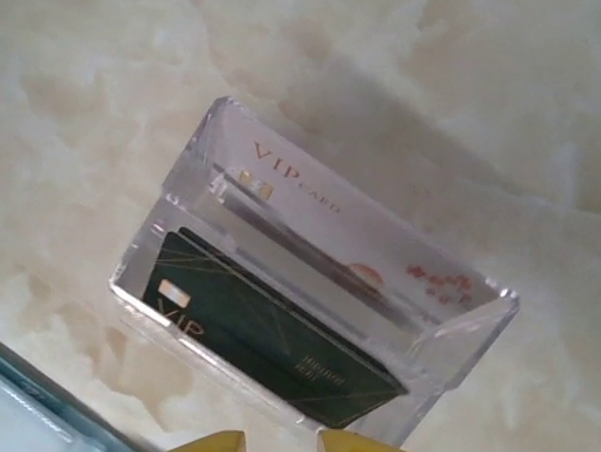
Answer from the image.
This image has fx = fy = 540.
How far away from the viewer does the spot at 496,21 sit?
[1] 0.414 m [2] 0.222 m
2
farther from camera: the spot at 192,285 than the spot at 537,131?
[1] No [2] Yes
1
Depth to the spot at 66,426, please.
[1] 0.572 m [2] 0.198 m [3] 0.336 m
2
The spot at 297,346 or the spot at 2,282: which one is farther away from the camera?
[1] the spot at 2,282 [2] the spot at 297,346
1
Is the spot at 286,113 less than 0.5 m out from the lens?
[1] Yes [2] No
1
